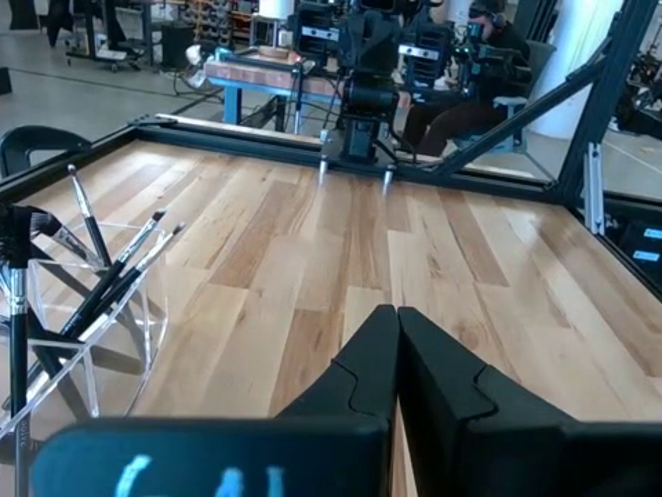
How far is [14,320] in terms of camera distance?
0.675ft

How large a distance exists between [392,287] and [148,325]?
22.3 cm

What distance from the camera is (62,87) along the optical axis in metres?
4.187

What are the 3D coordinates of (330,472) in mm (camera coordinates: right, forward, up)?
(0, 35, -18)

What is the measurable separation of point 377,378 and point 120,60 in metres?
5.438

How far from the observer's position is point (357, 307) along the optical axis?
40.5 centimetres

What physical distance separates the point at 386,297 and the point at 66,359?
27.2 centimetres

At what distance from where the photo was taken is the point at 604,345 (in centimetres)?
39.1

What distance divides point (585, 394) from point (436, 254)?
8.90 inches

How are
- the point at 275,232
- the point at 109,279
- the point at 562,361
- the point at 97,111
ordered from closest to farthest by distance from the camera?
the point at 109,279 → the point at 562,361 → the point at 275,232 → the point at 97,111

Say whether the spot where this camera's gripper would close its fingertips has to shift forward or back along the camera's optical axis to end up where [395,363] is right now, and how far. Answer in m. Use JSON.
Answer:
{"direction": "back", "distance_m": 0.034}

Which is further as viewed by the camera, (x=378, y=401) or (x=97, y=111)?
(x=97, y=111)

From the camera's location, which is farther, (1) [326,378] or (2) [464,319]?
(2) [464,319]

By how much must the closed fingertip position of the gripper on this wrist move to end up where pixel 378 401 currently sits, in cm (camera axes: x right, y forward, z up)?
(-1.1, -4.7, -0.1)

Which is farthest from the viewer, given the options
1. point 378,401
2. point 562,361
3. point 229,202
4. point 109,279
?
point 229,202

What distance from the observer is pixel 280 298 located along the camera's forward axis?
15.87 inches

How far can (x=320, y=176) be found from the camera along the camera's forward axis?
0.710 m

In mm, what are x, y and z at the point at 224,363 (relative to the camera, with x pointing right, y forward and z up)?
(-76, 324, -82)

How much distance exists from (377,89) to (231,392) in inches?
20.29

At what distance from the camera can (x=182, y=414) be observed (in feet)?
0.923

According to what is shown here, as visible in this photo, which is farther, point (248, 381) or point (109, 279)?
point (248, 381)

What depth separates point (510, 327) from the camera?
40.2 centimetres

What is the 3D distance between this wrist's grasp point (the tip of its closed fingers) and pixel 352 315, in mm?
288

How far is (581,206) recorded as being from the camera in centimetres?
71.6

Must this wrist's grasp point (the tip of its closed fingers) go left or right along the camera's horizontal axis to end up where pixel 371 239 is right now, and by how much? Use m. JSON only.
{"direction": "right", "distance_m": 0.032}

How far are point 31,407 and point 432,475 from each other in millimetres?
177

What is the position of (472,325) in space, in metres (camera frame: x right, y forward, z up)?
(0.130, 0.400, -0.070)
